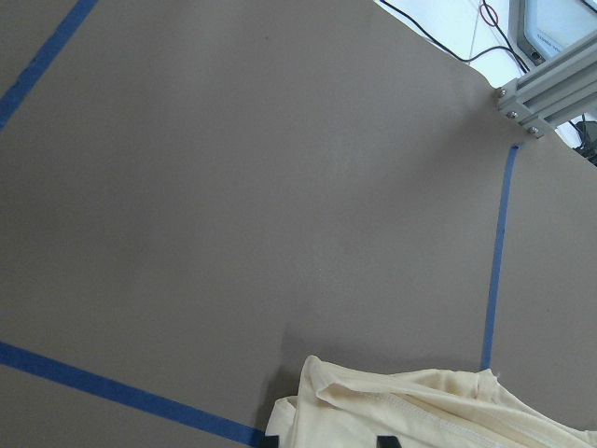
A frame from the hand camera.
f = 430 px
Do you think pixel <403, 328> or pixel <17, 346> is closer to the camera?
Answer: pixel <17, 346>
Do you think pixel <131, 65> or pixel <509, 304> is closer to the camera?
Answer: pixel <131, 65>
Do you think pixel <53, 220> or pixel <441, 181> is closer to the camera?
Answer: pixel <53, 220>
